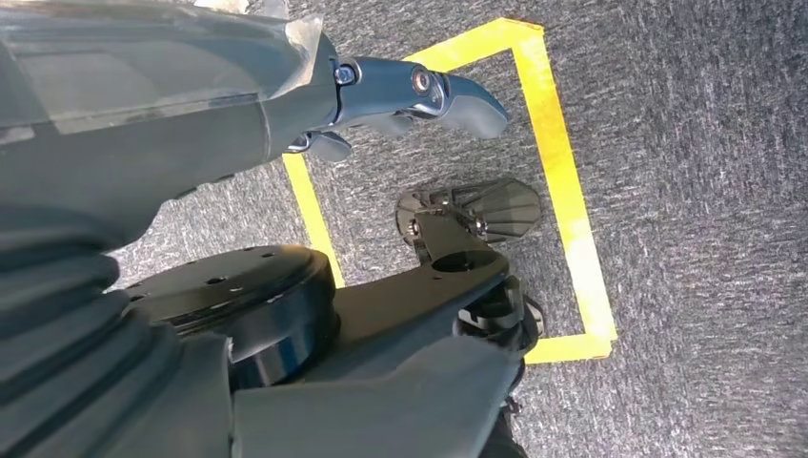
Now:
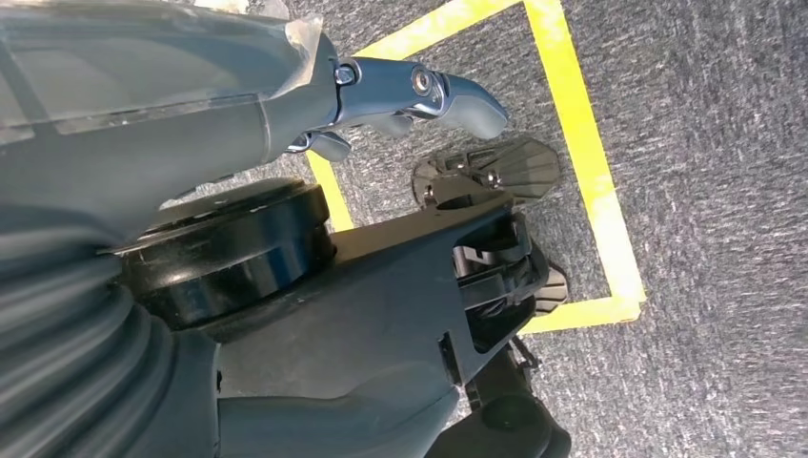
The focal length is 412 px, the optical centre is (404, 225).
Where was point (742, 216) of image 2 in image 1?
[707, 264]
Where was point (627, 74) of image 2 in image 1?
[606, 125]
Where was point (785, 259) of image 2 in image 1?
[744, 306]
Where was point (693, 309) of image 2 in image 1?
[660, 349]
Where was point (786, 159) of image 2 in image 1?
[747, 215]
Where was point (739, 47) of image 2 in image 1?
[708, 109]
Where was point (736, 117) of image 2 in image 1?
[703, 173]
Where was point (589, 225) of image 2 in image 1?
[566, 264]
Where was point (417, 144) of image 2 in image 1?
[402, 176]
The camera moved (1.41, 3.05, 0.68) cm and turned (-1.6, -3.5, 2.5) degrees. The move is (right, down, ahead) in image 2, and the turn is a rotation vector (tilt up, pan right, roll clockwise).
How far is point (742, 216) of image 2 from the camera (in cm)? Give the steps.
Same point in image 1: (707, 264)
Lens distortion: small
Corrected for the turn = (707, 264) rotated by (1.6, 3.5, -2.5) degrees = (748, 240)
Parallax in y = 240 - 216 = 24 px
Pixels from centre = 240 - 225 = 15 px
Depth = (focal length × move down - pixels from centre × move ahead) / parallax = (412 × 3.05 - 15 × 0.68) / 24 = (1256.6 - 10.2) / 24 = 1246.4 / 24 = 51.9 cm
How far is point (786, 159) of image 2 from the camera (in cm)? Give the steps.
Same point in image 1: (747, 215)
Lens distortion: small
Corrected for the turn = (747, 215) rotated by (1.6, 3.5, -2.5) degrees = (791, 186)
Parallax in y = 186 - 159 = 27 px
Pixels from centre = 186 - 225 = -39 px
Depth = (focal length × move down - pixels from centre × move ahead) / parallax = (412 × 3.05 - (-39) × 0.68) / 27 = (1256.6 - (-26.52)) / 27 = 1283.12 / 27 = 47.5 cm
